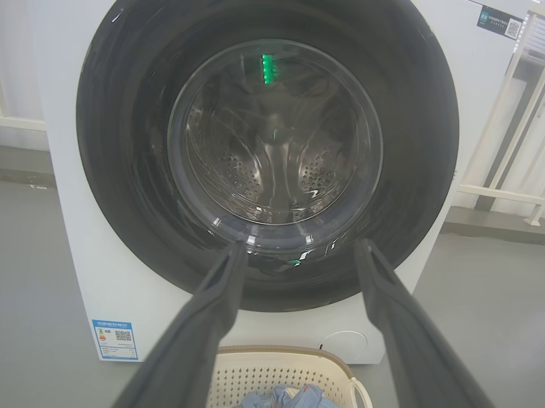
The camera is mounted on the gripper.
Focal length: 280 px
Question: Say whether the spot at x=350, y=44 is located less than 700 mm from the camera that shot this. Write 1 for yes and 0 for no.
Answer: 1

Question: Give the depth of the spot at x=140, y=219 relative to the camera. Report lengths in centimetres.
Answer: Around 40.9 cm.

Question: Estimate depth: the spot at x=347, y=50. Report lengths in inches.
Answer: 12.8 in from the camera.

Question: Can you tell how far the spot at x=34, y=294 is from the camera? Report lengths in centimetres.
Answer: About 73.8 cm.

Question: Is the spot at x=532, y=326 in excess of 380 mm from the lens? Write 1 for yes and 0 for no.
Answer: 1

